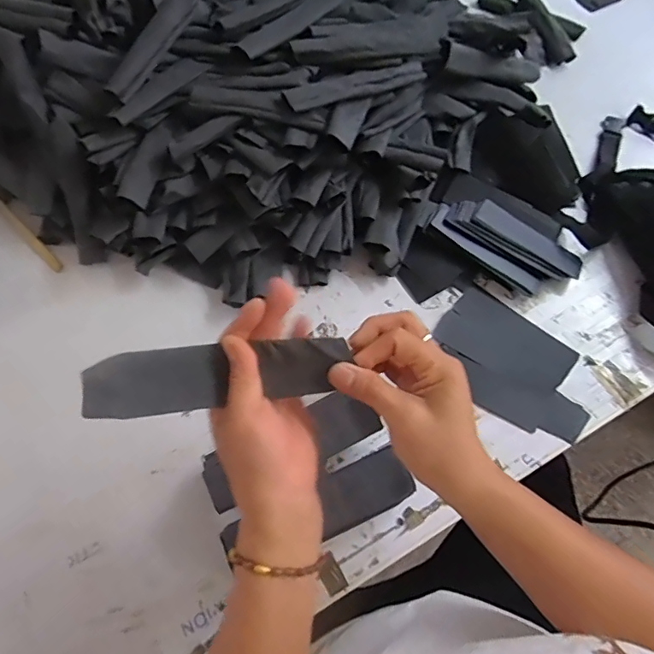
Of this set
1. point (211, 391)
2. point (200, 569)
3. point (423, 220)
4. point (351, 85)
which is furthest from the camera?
point (423, 220)

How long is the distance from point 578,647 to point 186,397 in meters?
0.274

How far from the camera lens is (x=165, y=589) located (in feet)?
1.633

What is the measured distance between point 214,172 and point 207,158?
2.3 cm

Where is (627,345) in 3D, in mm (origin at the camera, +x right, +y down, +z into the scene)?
(369, 22, 625)

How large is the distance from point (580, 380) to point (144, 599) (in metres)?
0.543

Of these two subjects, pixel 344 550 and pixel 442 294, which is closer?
pixel 344 550

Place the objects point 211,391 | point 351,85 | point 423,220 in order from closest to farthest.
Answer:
point 211,391, point 351,85, point 423,220

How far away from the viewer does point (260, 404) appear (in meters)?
0.335

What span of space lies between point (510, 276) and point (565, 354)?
0.378 feet

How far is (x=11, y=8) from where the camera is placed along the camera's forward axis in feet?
1.853

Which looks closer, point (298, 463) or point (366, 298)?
point (298, 463)

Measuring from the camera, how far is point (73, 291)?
63.1 cm

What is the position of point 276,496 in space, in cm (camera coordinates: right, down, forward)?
(-3.5, 11.3, 33.1)

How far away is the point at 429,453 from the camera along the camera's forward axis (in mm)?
333

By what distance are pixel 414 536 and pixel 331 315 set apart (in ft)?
0.875

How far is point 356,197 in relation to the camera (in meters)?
0.635

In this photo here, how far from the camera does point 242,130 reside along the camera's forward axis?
579 millimetres

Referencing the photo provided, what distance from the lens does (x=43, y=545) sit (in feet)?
1.667

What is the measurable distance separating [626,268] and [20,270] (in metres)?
0.813

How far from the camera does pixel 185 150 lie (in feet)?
1.803

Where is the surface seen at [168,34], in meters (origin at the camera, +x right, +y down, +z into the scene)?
(-0.204, -0.376, 0.599)
